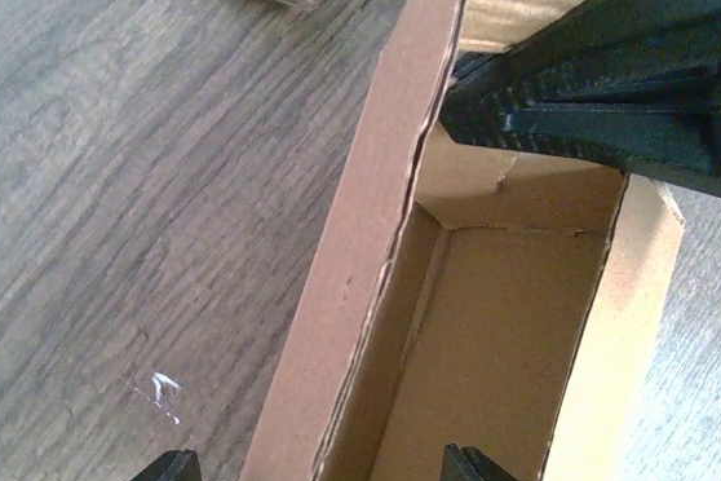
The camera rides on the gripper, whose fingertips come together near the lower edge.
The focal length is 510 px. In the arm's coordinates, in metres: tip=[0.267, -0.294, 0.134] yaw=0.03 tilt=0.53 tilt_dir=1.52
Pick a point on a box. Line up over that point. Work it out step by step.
Box: pixel (482, 301)
Going straight down, the gripper lands at: (308, 402)
Gap right in the image ≈ 0.063 m
Gap up in the image ≈ 0.040 m
Image right, in the arm's axes = (cos(yaw), sin(yaw)) = (cos(0.03), sin(0.03)) = (1.000, 0.030)
Image up, in the arm's axes = (-sin(yaw), cos(yaw)) = (-0.030, 1.000)
Move = gap right · image right + gap up · image up = 0.063 · (1.000, 0.030) + 0.040 · (-0.030, 1.000) = (0.062, 0.042) m
New position = tip + move = (0.267, -0.294) + (0.062, 0.042) = (0.329, -0.252) m
Length of the move = √(0.062² + 0.042²) = 0.075 m
Lined up already (within 0.02 m)? 0.075 ≥ 0.02, so no
